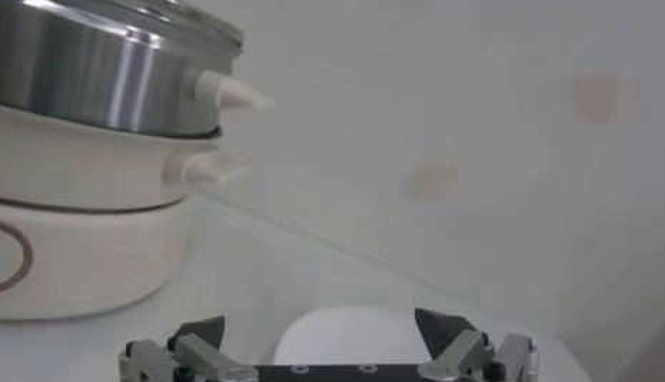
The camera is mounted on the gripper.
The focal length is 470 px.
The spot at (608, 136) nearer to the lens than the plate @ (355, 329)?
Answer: No.
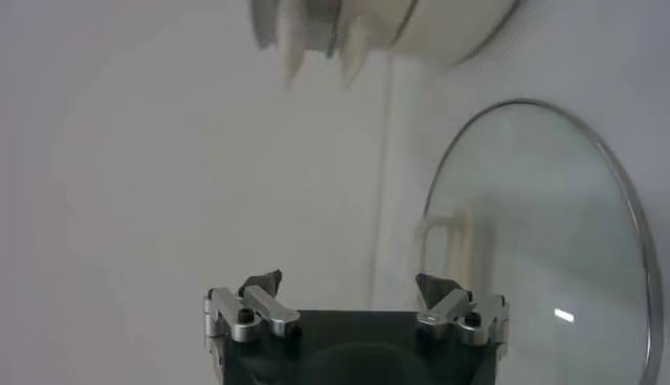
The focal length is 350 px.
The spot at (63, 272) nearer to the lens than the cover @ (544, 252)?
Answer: No.
